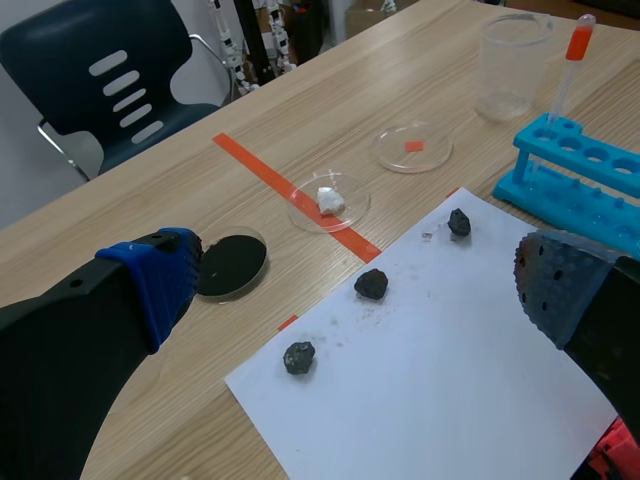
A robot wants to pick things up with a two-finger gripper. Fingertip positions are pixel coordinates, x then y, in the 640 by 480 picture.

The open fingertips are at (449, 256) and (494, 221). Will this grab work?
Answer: No

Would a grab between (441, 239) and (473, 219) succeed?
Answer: Yes

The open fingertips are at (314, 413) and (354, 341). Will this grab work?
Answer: No

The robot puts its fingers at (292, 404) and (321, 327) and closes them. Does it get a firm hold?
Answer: Yes

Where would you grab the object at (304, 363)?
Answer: [[274, 375], [327, 345]]

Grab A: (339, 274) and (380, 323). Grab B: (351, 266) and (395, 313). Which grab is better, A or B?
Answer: B

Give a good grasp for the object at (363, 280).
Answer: [[354, 315], [387, 259]]

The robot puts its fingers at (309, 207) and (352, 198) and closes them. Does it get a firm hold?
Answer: Yes

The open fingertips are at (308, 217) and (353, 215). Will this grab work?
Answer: No

